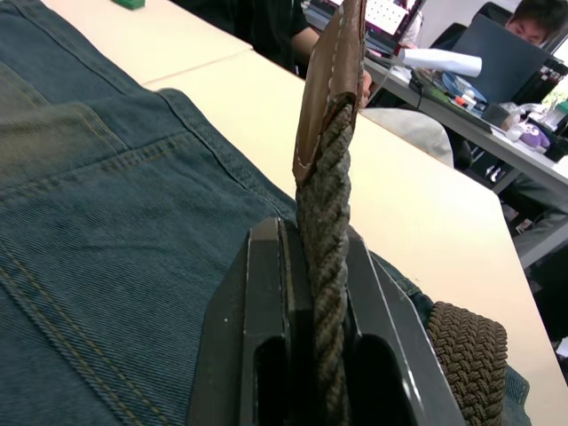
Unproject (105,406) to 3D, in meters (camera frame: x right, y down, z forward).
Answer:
(-0.063, 0.069, 0.125)

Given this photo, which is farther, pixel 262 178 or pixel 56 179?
pixel 262 178

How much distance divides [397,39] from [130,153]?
1.287 m

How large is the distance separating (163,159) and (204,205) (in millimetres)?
45

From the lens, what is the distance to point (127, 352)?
0.140 metres

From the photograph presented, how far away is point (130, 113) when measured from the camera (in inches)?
9.92

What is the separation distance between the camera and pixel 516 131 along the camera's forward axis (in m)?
1.147

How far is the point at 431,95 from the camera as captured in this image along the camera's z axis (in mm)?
1061

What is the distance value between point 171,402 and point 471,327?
0.134m

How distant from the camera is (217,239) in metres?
0.207

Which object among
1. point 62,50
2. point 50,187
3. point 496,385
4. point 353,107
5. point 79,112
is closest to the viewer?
point 353,107

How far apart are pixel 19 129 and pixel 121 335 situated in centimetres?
14.3

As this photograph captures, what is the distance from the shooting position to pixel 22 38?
0.280 meters

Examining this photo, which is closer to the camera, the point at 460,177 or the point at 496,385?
the point at 496,385

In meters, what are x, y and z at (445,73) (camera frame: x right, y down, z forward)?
(0.605, -0.514, 1.273)

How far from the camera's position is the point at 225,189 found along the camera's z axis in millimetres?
243

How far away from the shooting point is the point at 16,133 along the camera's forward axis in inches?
7.82

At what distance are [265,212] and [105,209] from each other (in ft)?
0.329

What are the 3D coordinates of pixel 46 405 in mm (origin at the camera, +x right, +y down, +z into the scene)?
(-79, 65, 117)

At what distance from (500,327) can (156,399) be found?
0.497 ft

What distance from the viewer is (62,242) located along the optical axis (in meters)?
0.163

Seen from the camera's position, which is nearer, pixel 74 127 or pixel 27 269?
pixel 27 269

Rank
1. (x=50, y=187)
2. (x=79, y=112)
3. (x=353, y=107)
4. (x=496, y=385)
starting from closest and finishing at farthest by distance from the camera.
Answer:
1. (x=353, y=107)
2. (x=496, y=385)
3. (x=50, y=187)
4. (x=79, y=112)
